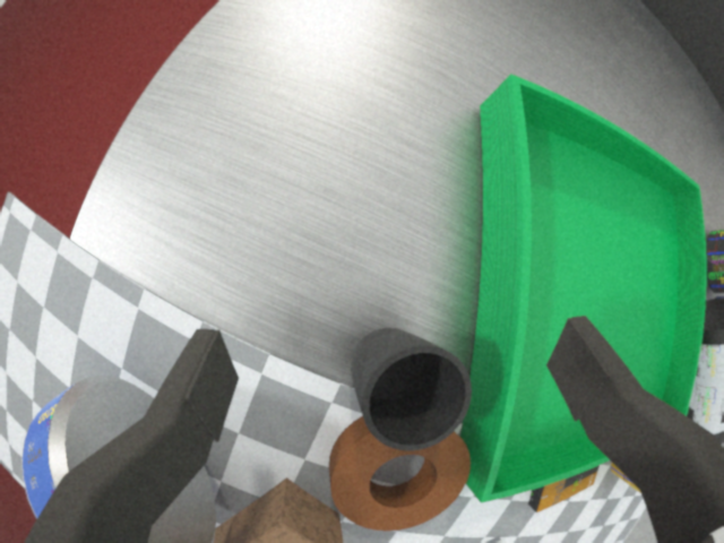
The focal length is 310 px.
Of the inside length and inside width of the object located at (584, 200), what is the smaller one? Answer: 0.191 meters
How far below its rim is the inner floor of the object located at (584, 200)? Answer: 0.030 meters
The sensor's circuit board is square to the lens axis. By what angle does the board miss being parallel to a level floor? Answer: 8 deg
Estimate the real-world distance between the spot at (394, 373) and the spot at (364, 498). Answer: 0.061 meters
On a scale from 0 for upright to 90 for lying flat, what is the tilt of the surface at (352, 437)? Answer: 1 deg
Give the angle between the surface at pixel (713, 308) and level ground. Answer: 90 deg
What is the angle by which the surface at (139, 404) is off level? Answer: 90 deg
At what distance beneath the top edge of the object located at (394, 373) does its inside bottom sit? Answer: 0.040 meters
